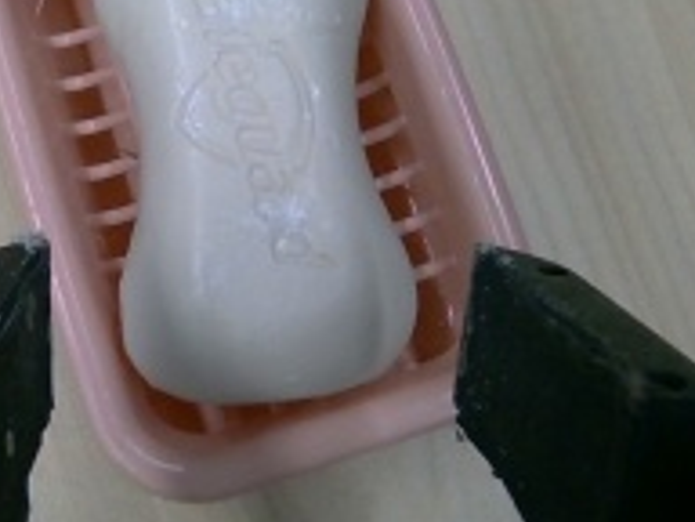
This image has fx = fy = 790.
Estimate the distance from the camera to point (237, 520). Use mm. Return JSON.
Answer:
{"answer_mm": 167}
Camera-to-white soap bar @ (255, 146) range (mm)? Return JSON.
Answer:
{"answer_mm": 127}
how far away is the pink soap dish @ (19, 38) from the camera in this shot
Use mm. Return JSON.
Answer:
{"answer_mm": 139}
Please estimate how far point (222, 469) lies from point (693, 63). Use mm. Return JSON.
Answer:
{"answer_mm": 144}
